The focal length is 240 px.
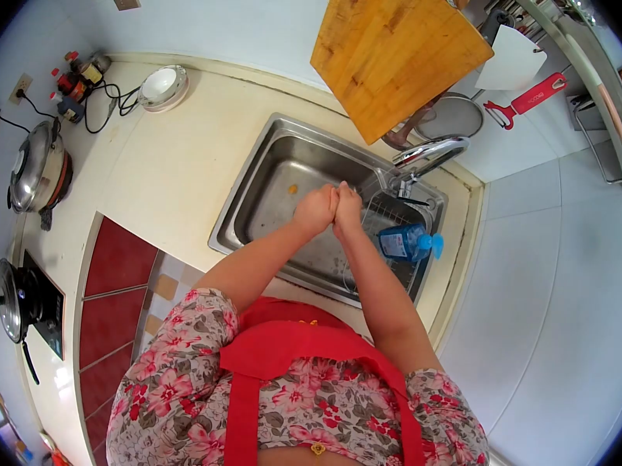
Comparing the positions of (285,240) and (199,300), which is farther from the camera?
(285,240)

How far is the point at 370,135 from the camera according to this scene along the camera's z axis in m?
0.41

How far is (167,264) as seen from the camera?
3.949ft

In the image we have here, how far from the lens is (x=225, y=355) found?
8.85 inches

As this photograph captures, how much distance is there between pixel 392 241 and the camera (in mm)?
643

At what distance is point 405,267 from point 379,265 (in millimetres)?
388

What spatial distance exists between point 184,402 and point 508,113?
540 mm

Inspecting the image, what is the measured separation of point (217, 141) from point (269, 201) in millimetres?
282

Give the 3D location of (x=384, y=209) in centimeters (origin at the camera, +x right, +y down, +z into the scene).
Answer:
(23.8, -7.6, 75.1)

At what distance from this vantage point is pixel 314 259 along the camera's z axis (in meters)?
0.81

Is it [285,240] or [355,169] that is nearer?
[285,240]

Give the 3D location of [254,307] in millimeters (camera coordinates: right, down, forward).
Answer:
(-115, 151, 459)

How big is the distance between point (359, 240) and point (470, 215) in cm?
53.3

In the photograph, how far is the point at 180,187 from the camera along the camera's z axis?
59.0 centimetres

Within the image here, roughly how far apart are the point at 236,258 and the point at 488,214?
2.456 ft

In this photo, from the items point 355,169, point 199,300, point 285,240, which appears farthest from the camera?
point 355,169

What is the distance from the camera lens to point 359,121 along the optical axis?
0.41m

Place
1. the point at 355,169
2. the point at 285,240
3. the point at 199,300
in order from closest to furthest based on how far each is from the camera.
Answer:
the point at 199,300 → the point at 285,240 → the point at 355,169

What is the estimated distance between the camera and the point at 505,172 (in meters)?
0.57

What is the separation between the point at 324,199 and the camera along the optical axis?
440mm

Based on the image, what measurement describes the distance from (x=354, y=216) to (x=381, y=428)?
1.133 ft

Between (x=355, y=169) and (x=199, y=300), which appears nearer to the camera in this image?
(x=199, y=300)

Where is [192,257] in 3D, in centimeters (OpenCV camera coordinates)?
(-31.5, 6.6, 58.1)
